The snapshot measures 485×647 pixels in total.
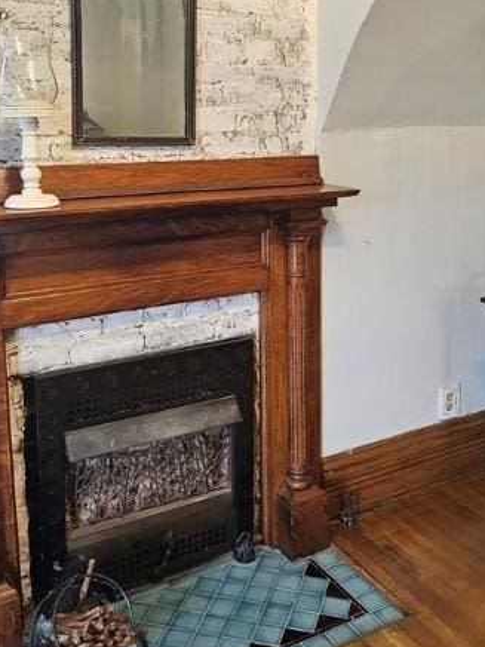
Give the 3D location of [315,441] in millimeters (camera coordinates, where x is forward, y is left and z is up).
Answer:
(2581, -239, -378)

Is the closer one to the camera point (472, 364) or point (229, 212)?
point (229, 212)

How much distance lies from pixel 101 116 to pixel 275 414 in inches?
42.0

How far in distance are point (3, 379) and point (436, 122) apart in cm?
161

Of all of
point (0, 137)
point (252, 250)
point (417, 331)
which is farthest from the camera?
point (417, 331)

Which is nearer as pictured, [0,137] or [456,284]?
[0,137]

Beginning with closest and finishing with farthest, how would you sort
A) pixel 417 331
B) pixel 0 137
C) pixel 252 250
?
pixel 0 137 < pixel 252 250 < pixel 417 331

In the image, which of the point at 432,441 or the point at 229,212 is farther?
the point at 432,441

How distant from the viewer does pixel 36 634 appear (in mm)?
2063

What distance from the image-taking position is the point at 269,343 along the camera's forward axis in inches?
96.0

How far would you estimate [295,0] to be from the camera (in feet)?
7.46

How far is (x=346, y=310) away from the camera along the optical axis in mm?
2593

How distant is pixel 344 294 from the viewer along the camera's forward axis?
2573 millimetres

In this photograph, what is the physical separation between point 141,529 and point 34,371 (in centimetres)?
59

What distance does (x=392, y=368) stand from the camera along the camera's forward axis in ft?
9.01

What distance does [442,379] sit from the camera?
2.86 m

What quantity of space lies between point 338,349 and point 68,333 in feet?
3.01

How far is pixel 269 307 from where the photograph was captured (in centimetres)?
241

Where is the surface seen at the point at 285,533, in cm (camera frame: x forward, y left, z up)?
(254, -14, -65)

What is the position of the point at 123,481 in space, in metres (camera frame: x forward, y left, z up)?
(2.35, 0.34, -0.45)

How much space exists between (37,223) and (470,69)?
1.51 m

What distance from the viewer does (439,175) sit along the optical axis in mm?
2651

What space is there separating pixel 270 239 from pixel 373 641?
1144 millimetres
